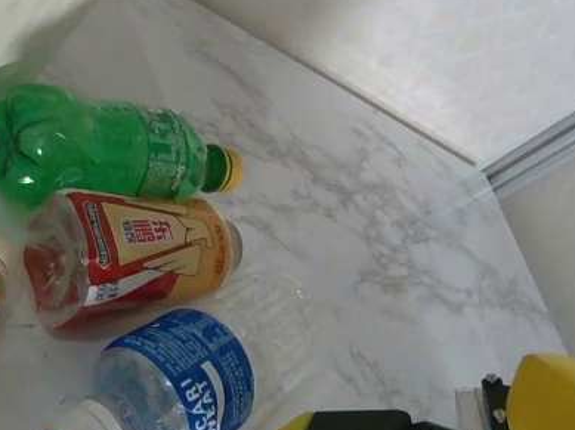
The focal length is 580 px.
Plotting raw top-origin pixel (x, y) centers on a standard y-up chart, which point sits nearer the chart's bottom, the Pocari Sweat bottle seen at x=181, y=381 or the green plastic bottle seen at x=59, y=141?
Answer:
the green plastic bottle
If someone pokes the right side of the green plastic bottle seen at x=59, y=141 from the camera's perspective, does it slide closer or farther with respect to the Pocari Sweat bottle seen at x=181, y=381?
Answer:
farther
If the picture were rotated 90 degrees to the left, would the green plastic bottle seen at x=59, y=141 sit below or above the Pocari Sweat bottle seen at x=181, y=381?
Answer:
below
